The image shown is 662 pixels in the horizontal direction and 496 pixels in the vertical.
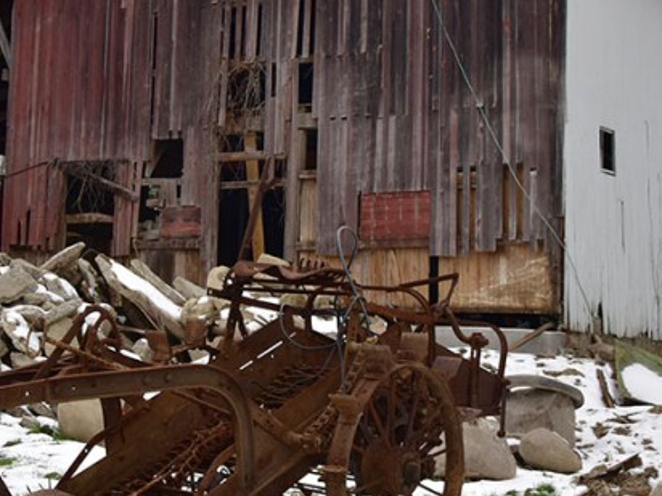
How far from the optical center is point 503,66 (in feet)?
47.2

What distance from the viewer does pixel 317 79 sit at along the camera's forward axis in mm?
15400

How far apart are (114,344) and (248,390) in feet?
2.21

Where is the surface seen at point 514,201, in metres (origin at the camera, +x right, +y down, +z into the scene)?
(2.09, -0.54, 14.25)

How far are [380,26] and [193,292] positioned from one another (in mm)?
4103

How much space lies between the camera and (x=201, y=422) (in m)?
5.71

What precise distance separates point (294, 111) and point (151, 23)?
267 centimetres

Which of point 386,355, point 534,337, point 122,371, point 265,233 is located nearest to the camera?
point 122,371

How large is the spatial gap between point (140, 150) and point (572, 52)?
5.91 m

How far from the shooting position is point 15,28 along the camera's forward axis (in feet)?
60.0

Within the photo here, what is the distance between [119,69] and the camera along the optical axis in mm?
16810

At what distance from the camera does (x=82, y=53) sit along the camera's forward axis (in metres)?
17.2

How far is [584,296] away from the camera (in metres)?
14.3

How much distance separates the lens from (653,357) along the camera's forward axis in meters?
14.6

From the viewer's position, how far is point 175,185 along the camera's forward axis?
16.3m

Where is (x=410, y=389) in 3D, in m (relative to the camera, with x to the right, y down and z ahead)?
(0.37, 0.66, 5.86)

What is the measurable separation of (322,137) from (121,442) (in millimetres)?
10110

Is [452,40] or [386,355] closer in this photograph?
[386,355]

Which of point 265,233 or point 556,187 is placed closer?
point 556,187

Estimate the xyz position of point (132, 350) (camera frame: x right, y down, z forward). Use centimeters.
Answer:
(-193, 100, 1181)

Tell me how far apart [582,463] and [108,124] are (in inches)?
358

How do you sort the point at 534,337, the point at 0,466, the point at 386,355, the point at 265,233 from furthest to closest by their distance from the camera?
the point at 265,233
the point at 534,337
the point at 0,466
the point at 386,355

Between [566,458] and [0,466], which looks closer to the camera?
[0,466]
